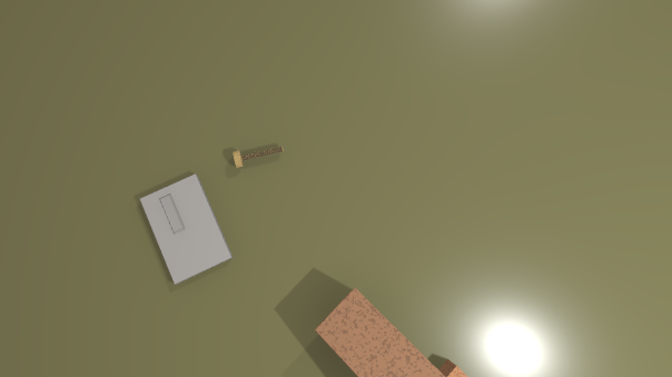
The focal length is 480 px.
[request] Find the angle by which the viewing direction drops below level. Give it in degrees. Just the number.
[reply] 82
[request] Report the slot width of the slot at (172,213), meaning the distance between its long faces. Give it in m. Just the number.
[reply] 0.011
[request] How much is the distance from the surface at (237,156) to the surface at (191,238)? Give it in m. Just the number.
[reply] 0.080
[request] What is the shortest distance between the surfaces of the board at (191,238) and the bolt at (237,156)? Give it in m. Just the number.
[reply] 0.035
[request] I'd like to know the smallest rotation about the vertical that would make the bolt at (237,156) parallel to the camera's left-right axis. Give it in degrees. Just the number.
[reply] 14
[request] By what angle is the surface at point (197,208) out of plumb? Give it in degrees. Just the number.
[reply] 90
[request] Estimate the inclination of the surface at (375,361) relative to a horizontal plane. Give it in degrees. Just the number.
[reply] 15
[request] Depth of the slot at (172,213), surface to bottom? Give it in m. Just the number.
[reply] 0.003
